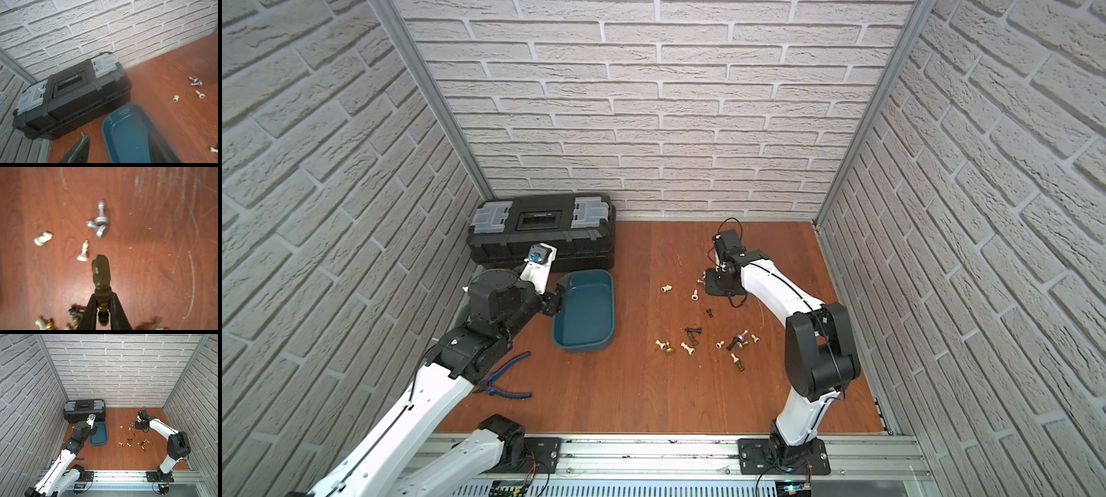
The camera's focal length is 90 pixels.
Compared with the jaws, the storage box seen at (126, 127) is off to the right.
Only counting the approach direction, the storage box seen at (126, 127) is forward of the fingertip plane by 7.4 inches.
